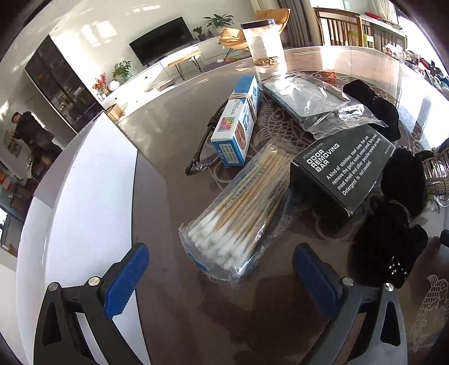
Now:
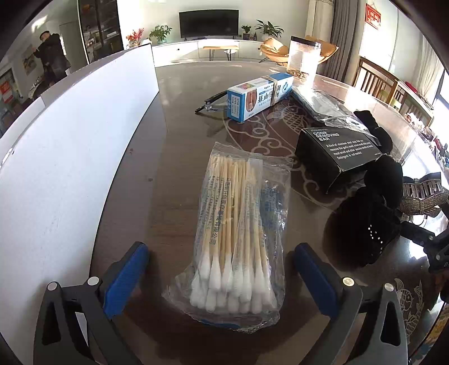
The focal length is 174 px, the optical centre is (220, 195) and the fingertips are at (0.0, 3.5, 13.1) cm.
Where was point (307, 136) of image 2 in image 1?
[302, 171]
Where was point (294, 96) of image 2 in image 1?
[273, 97]
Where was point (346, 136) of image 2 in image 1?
[347, 140]
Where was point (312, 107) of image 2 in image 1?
[295, 110]
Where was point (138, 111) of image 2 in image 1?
[127, 183]
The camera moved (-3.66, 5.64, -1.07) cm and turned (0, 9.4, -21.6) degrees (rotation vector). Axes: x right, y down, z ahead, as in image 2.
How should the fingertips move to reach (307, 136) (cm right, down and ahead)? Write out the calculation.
Same point in image 1: (302, 171)
Lens distortion: too large to triangulate
Depth ≈ 14.0 cm
Right of the camera ≈ 8.2 cm
Down from the camera ≈ -5.5 cm
From the fingertips = (right, down, depth) − fingertips = (8.2, -5.5, 14.0) − (0.0, 3.5, 13.1) = (8.2, -9.0, 0.9) cm
Would closing now pinch that exact spot? no
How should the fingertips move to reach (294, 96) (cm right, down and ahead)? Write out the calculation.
Same point in image 1: (273, 97)
Lens distortion: too large to triangulate
Depth ≈ 23.5 cm
Right of the camera ≈ 12.3 cm
Down from the camera ≈ -16.5 cm
From the fingertips = (right, down, depth) − fingertips = (12.3, -16.5, 23.5) − (0.0, 3.5, 13.1) = (12.3, -20.0, 10.4) cm
Would closing now pinch that exact spot? no
